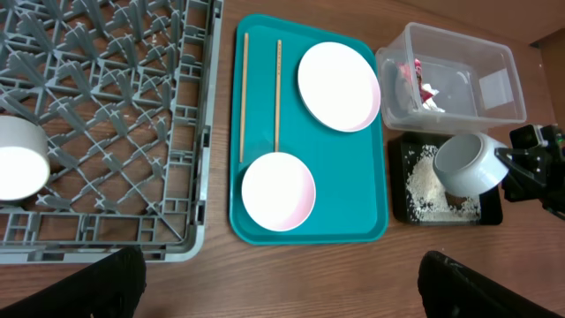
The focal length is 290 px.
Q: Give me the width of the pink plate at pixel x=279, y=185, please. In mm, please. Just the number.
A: 118
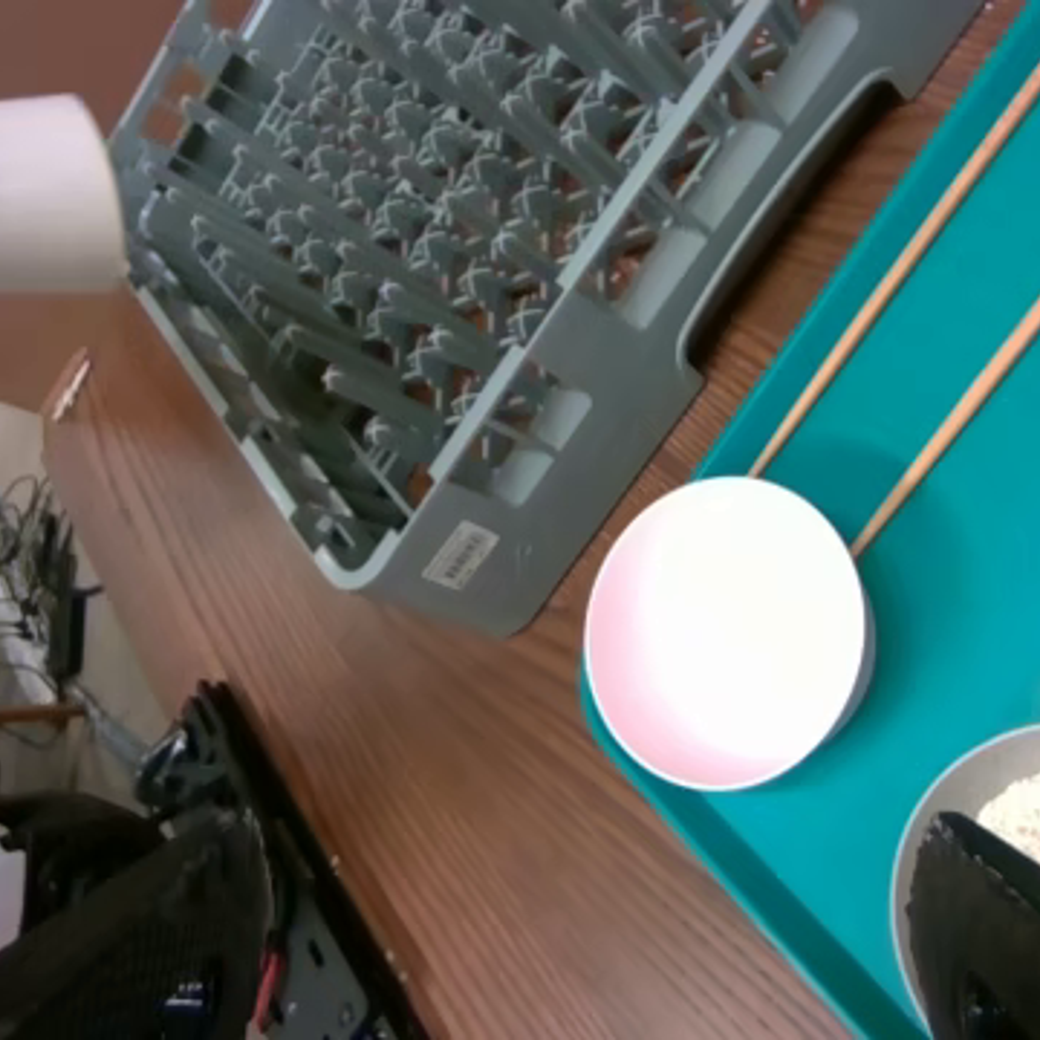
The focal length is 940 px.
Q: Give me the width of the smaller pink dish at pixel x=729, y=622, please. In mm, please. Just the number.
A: 119
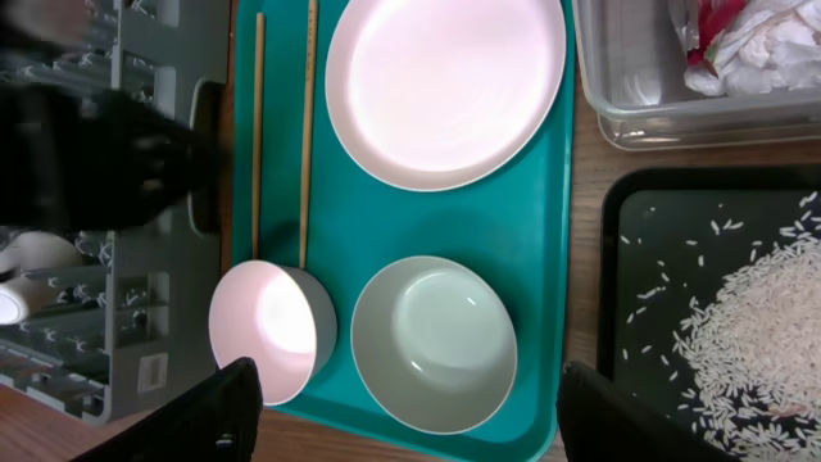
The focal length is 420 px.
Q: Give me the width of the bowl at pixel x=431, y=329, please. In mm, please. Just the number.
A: 119
